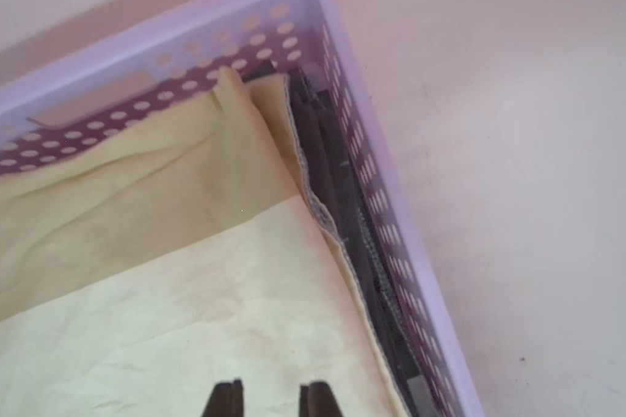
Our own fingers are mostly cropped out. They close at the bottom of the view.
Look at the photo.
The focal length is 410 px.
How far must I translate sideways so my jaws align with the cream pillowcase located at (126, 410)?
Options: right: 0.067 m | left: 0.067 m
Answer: left: 0.067 m
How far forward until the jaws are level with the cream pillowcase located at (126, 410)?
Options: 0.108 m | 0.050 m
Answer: 0.050 m
